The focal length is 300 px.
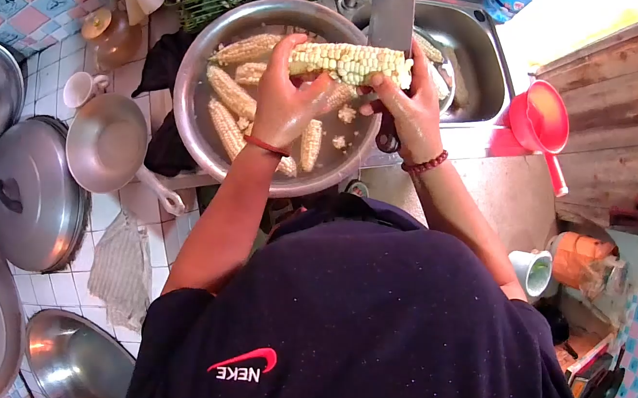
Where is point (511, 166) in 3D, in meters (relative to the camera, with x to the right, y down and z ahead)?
(1.162, -0.196, 1.506)

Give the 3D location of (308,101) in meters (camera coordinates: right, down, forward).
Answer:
(-0.010, -0.108, 0.318)

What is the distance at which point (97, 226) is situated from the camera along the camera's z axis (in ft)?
1.839

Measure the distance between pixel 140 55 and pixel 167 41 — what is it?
0.276ft

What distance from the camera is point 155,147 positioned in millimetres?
575

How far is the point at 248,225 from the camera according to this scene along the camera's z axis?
332mm

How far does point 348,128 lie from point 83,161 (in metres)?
0.563

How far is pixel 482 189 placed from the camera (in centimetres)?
147.8

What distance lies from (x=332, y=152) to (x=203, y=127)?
24.3cm

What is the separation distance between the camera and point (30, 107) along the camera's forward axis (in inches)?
20.08

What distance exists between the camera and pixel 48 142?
0.487m

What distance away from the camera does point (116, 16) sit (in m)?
0.450

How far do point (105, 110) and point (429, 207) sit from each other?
2.116 ft

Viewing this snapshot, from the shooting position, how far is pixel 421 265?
8.06 inches

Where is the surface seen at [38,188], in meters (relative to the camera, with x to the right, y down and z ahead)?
(-0.638, -0.032, 0.461)

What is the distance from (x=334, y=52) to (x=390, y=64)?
0.217ft

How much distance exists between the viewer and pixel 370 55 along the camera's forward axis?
0.293 meters

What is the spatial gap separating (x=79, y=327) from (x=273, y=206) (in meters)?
0.944
